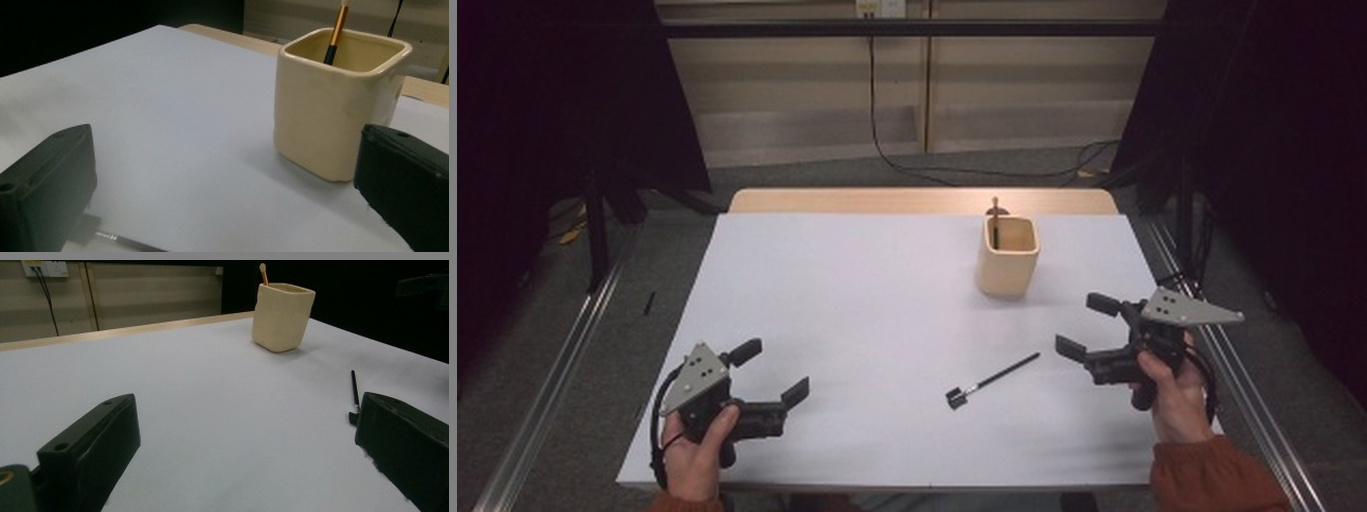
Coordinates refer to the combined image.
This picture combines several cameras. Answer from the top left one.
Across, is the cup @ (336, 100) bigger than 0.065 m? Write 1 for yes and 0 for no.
1
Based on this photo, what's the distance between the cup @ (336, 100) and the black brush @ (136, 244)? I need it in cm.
18.6
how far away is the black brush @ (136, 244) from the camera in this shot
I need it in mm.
225
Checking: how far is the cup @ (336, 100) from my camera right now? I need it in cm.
20.9
